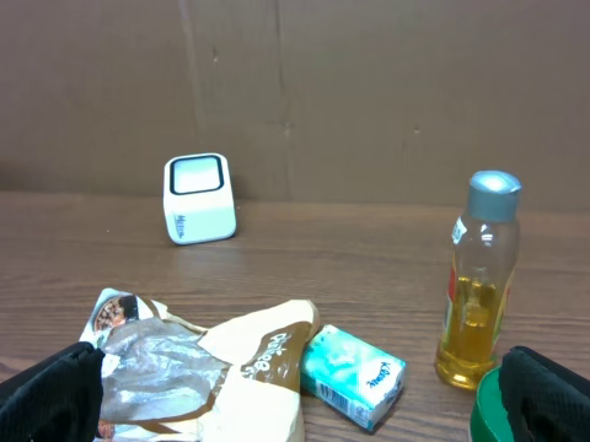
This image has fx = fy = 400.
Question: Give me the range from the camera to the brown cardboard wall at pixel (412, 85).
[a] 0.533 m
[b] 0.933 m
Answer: a

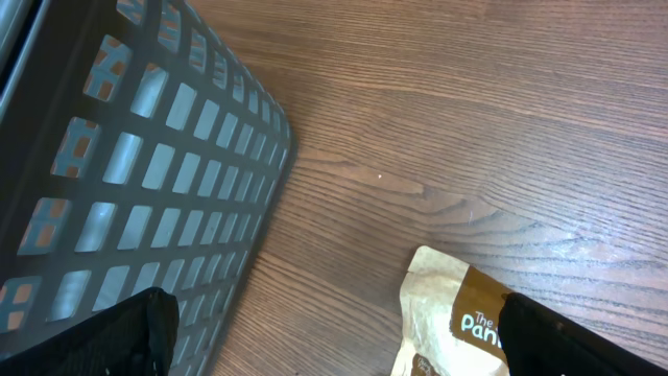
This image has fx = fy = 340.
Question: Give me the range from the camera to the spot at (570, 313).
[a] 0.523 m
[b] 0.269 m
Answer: b

